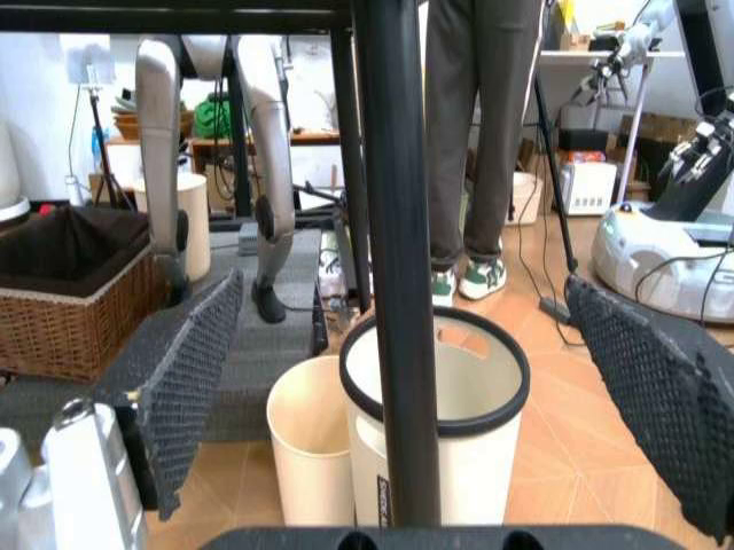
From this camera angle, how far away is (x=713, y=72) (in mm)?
1358

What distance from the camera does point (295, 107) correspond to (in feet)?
7.708

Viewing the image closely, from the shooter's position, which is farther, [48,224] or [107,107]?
[107,107]

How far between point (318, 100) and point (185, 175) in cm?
119.5

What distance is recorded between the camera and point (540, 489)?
842 millimetres

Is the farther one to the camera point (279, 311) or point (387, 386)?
point (279, 311)

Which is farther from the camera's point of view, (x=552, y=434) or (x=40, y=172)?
(x=40, y=172)

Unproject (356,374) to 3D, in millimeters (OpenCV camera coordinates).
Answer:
(-8, 92, 464)

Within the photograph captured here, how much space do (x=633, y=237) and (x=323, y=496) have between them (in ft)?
4.809

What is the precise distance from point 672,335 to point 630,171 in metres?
2.915

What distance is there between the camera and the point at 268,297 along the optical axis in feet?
3.920

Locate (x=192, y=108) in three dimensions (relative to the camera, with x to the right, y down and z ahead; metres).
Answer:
(-1.074, -0.796, 2.310)

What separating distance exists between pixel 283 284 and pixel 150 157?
58.5cm

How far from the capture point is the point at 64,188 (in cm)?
239.3

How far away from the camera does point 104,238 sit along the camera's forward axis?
3.995 feet

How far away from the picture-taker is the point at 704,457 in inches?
3.14

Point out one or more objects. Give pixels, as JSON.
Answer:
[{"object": "cream bucket bin", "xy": [304, 446]}]

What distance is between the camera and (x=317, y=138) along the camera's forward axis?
2220 millimetres
